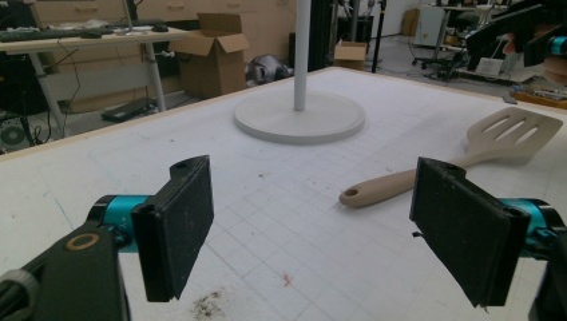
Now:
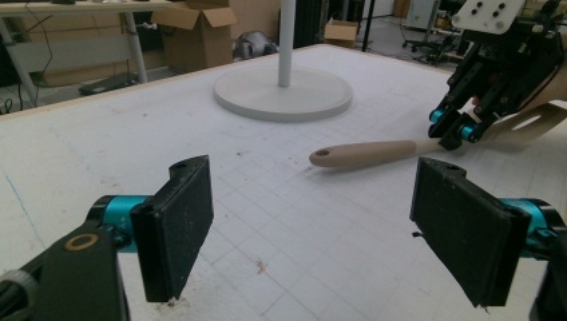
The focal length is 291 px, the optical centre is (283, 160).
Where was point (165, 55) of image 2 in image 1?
[181, 80]
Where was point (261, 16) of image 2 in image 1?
[272, 40]
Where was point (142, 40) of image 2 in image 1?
[160, 67]
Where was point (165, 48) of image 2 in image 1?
[181, 74]
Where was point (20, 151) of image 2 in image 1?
[65, 177]
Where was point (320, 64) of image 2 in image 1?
[332, 88]
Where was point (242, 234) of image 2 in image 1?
[268, 250]
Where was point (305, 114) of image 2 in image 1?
[321, 136]
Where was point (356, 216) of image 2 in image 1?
[373, 232]
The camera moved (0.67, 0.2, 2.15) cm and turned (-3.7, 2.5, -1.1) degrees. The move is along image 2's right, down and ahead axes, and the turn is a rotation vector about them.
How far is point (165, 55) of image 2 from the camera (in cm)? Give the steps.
Match in image 1: (181, 80)
Lens distortion: small
Without the rotation = (181, 80) rotated by (3.7, -2.5, 1.1) degrees = (166, 56)
Shift in x = 166 - 165 = 1 px, too small to triangulate
Depth by eye ~ 246.6 cm
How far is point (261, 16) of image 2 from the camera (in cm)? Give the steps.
Match in image 1: (272, 40)
Lens distortion: small
Without the rotation = (272, 40) rotated by (3.7, -2.5, 1.1) degrees = (261, 17)
Shift in y = 17 - 16 = 1 px, too small to triangulate
Depth by eye ~ 310.8 cm
